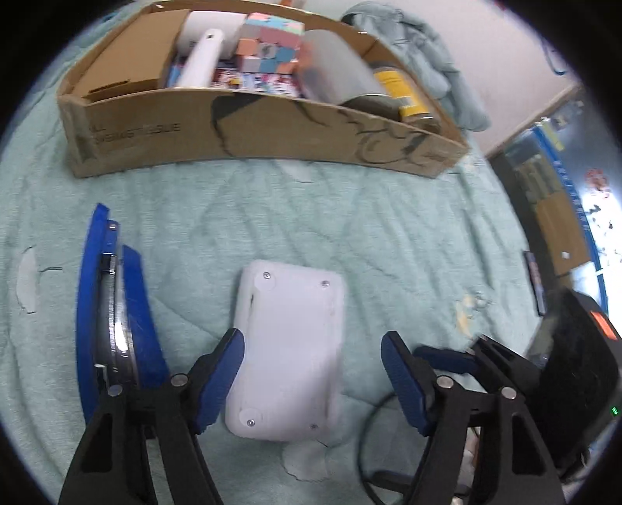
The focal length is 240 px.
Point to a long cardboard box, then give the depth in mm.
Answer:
[272, 128], 146 mm

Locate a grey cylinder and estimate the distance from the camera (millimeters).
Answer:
[334,70], 154 millimeters

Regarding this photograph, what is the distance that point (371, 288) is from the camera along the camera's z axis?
18.1cm

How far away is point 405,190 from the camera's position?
0.245 m

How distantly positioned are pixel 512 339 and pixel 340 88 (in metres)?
0.406

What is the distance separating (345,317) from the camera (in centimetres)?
16.4

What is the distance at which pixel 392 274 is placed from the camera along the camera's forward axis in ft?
0.639

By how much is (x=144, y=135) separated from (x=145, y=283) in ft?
0.311

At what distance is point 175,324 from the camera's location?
0.118 m

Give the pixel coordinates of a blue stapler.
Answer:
(117, 311)

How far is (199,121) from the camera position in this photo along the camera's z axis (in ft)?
0.386

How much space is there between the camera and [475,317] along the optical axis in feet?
0.754

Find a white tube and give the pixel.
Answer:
(204, 58)

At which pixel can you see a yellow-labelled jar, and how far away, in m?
(400, 93), 0.187 m

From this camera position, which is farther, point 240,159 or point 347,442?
point 240,159

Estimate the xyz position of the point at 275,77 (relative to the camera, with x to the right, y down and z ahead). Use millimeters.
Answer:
(-35, -181, 172)

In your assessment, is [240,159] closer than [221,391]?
No

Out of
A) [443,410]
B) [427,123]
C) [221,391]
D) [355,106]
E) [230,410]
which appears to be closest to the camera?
[443,410]

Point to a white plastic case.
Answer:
(288,357)

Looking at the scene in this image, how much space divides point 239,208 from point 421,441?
0.799ft

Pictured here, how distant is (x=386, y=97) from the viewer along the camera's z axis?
0.487 ft

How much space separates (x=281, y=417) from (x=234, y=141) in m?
0.179

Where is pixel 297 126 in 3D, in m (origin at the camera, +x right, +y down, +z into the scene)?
(-0.011, -0.102, 0.150)
